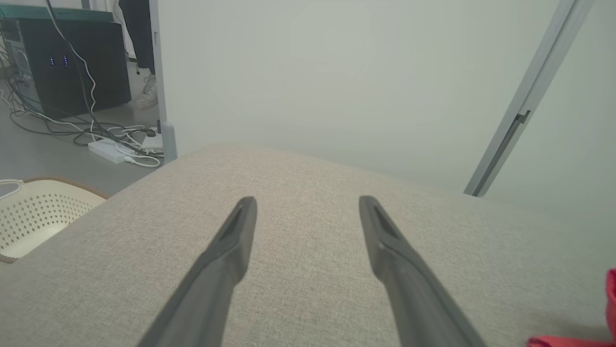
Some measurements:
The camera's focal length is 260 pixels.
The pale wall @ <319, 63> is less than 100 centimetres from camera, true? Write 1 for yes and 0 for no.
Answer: 1
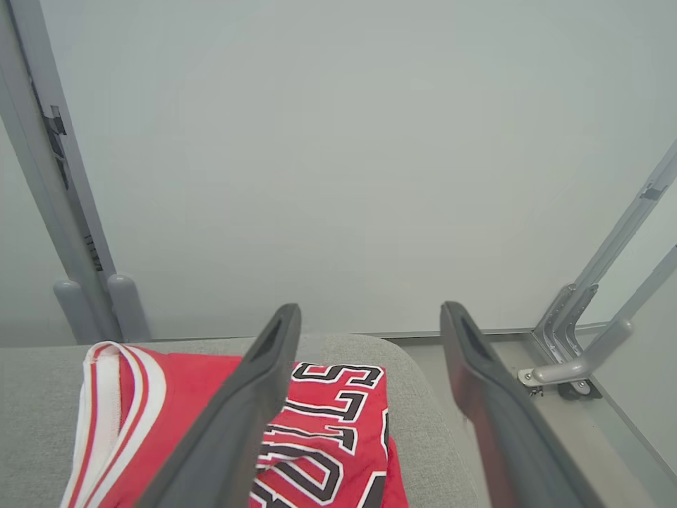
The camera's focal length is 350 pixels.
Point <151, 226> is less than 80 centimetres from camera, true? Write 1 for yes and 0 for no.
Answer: 1
